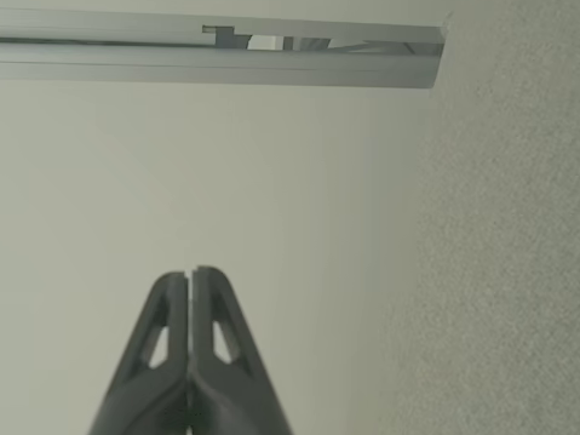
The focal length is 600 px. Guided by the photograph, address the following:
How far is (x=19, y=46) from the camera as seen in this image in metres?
0.583

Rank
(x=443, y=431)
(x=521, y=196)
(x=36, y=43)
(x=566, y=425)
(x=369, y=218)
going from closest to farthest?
(x=566, y=425) < (x=521, y=196) < (x=443, y=431) < (x=36, y=43) < (x=369, y=218)

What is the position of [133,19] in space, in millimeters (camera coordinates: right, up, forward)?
(-169, 215, 621)

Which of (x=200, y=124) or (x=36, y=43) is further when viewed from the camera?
(x=200, y=124)

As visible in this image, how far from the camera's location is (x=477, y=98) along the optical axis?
0.348m

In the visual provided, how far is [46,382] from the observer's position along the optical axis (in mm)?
877

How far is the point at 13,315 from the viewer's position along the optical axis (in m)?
0.805

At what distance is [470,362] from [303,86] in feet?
1.420

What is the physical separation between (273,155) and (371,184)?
0.129 meters

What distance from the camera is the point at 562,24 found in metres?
0.264

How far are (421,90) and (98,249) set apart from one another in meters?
0.448

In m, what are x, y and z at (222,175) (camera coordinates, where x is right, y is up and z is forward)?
(-0.085, 0.052, 0.736)

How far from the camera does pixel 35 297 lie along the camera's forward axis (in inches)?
31.30

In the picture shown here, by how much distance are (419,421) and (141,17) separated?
47.7 centimetres

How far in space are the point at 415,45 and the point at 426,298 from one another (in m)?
0.395

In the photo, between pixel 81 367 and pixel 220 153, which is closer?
pixel 220 153

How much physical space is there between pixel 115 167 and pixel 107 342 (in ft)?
0.930

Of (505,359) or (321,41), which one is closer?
(505,359)

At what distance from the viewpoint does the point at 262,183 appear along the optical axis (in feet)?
2.461

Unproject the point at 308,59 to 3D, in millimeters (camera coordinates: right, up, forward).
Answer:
(19, 176, 674)

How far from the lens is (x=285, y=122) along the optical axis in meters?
0.712

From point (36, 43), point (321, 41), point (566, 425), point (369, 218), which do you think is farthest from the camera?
point (369, 218)

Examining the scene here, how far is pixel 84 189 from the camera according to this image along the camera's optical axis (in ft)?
2.362
